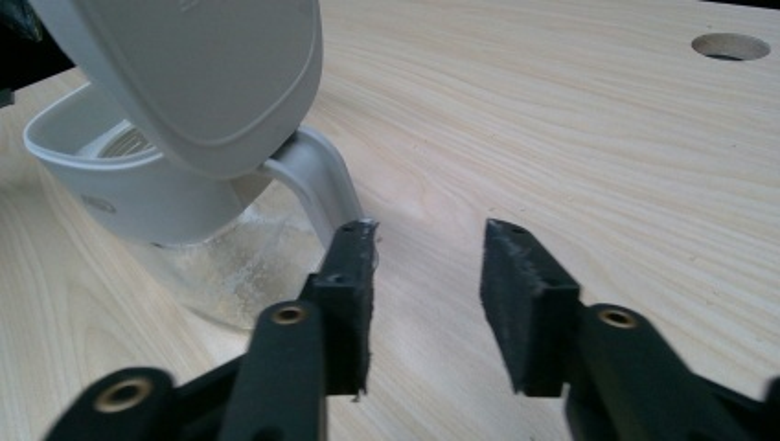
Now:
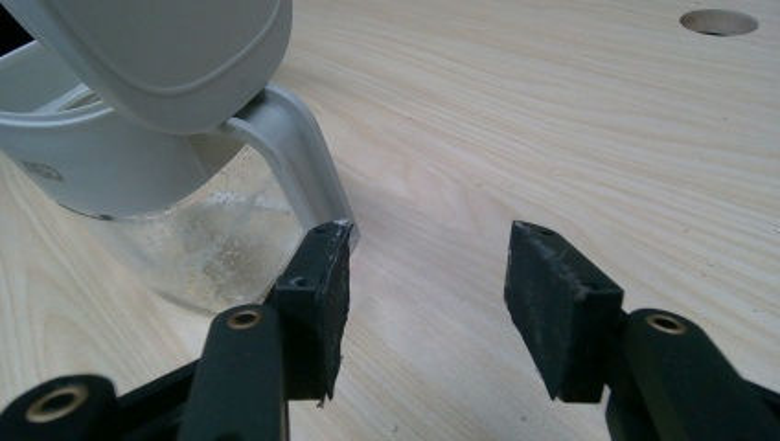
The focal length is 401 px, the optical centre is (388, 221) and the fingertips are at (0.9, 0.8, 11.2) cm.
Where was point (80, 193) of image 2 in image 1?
[130, 224]
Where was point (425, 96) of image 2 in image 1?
[442, 119]
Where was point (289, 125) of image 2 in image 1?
[317, 163]
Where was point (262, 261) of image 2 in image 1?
[287, 282]
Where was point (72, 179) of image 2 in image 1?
[124, 211]
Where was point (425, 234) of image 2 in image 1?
[440, 256]
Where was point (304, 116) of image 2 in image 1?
[331, 154]
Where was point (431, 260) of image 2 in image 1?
[445, 282]
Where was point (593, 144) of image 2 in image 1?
[603, 169]
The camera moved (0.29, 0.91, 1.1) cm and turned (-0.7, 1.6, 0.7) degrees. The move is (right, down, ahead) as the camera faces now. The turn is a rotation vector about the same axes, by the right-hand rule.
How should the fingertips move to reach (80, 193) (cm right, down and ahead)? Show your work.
Match in image 1: (130, 224)
Lens distortion: small
Without the rotation = (130, 224) rotated by (0.7, -1.6, -0.7) degrees = (114, 222)
Disparity in x = 114 - 80 = 34 px
Pixels from centre = 114 - 388 = -274 px
Depth = (focal length × move right - pixels from centre × move ahead) / disparity = (401 × 0.29 - (-274) × 1.1) / 34 = (116.29 - (-301.4)) / 34 = 417.69 / 34 = 12.3 cm
Right of the camera ≈ -9.6 cm
Down from the camera ≈ -0.9 cm
From the fingertips = (right, down, depth) - fingertips = (-9.6, -0.9, 12.3) - (0.9, 0.8, 11.2) = (-10.5, -1.7, 1.1) cm
Would the fingertips close on that exact spot? no
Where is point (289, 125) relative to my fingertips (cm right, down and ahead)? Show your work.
Match in image 1: (317, 163)
Lens distortion: small
Without the rotation = (317, 163) rotated by (0.7, -1.6, -0.7) degrees = (305, 159)
Disparity in y = 159 - 125 = 34 px
Pixels from centre = 159 - 221 = -62 px
Depth = (focal length × move down - pixels from centre × move ahead) / disparity = (401 × 0.91 - (-62) × 1.1) / 34 = (364.91 - (-68.2)) / 34 = 433.11 / 34 = 12.7 cm
Right of the camera = (x - centre x) × depth / focal length = (289 - 388) × 12.7 / 401 = -3.1 cm
Down from the camera = (y - centre y) × depth / focal length = (125 - 221) × 12.7 / 401 = -3.0 cm
From the fingertips = (right, down, depth) - fingertips = (-3.1, -3.0, 12.7) - (0.9, 0.8, 11.2) = (-4.0, -3.8, 1.5) cm
Would the fingertips close on that exact spot? no
